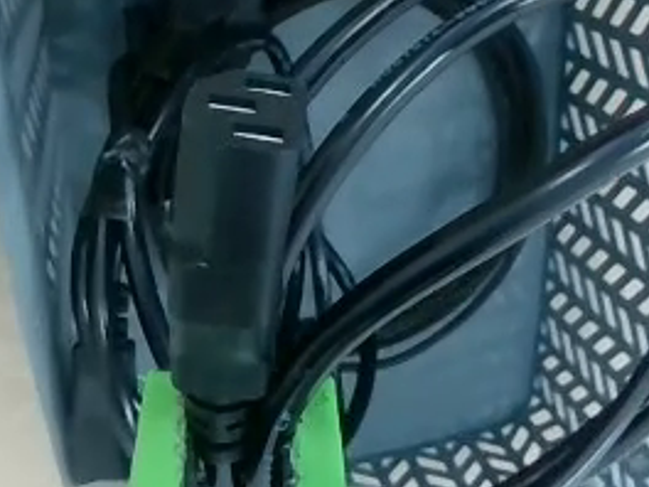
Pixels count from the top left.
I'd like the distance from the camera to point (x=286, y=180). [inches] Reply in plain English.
The distance from the camera to point (x=286, y=180) is 4.6 inches.
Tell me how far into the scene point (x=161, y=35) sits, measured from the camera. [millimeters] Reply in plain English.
The range from the camera to point (x=161, y=35) is 261 millimeters.
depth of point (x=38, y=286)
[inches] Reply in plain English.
Point (x=38, y=286) appears at a camera distance of 8.1 inches.
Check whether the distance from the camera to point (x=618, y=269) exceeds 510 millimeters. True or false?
False.
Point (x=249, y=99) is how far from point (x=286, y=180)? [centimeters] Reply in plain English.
The Euclidean distance from point (x=286, y=180) to point (x=249, y=99) measures 1.2 centimeters.
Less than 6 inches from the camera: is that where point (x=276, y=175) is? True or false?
True.
